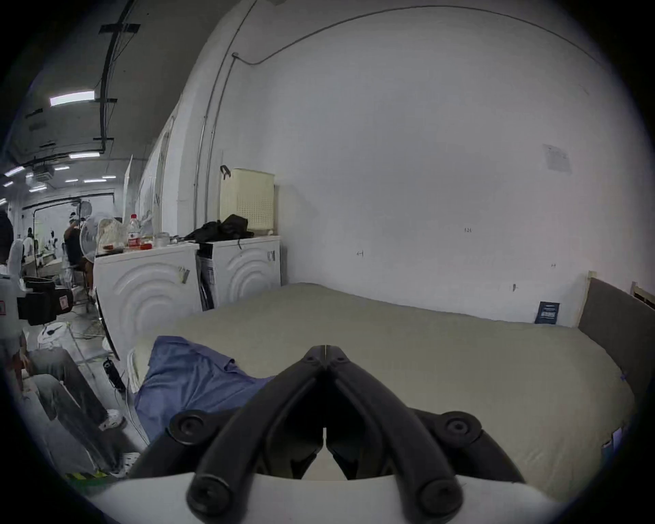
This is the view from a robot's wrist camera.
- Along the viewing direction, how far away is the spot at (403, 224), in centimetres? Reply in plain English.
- Measured from the camera, the spot at (403, 224) is 105.3 cm away.
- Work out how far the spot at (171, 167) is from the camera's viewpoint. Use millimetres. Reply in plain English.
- The spot at (171, 167) sits 1402 mm from the camera.
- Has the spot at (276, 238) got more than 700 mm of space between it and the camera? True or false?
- true
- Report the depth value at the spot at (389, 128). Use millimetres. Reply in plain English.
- From where the picture was taken, the spot at (389, 128) is about 984 mm away.
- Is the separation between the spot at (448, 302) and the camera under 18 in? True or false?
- false
